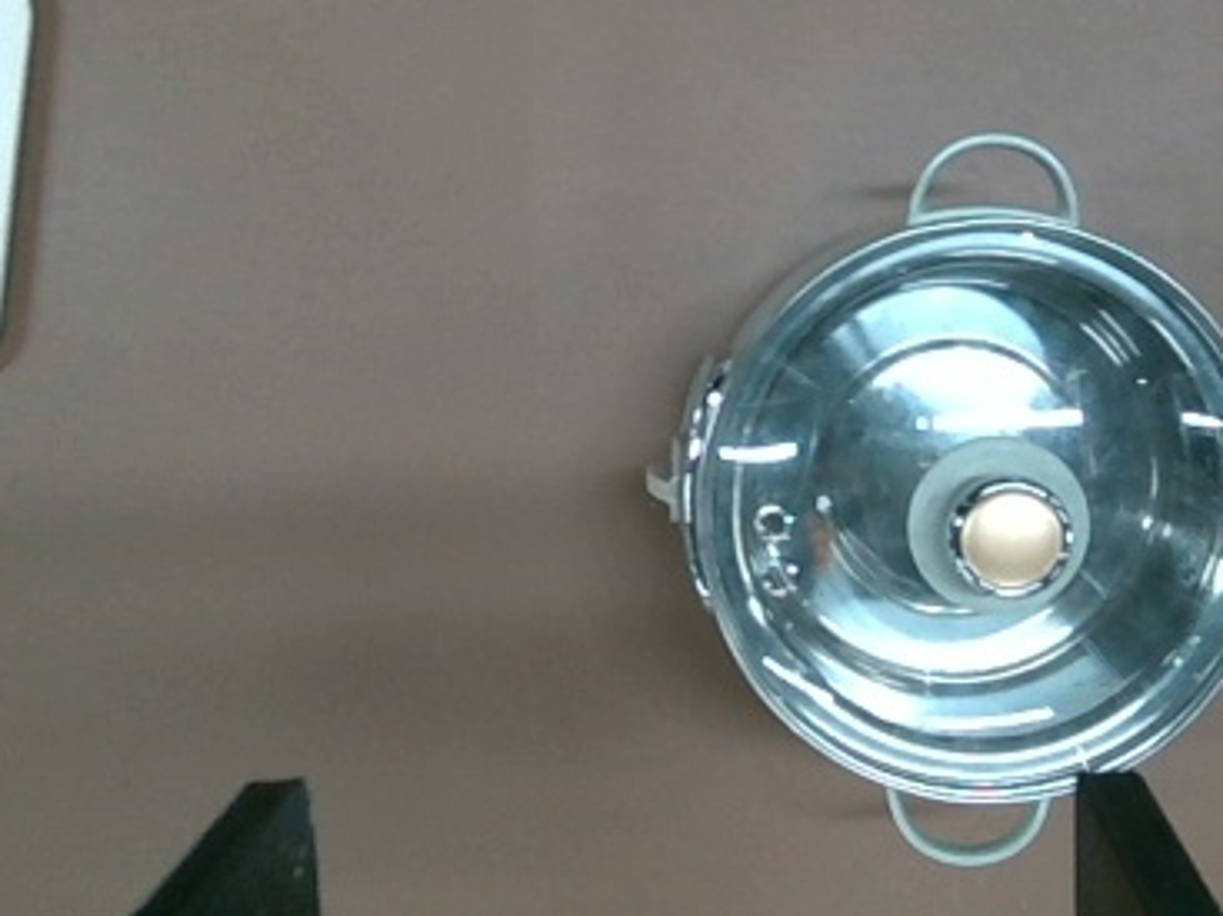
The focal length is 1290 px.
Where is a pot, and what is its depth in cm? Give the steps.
Position in the image: (968, 487)
Endpoints: (778, 290), (1188, 719)
Size in the image = sqrt((1188 - 778)^2 + (719 - 290)^2) = 593 px
True size: about 24.6 cm
Distance from the camera = focal length * true size / size in the image = 1290 * 24.6 / 593 = 53.5 cm
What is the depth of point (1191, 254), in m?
0.656
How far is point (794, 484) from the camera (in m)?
0.612
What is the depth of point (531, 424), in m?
0.655
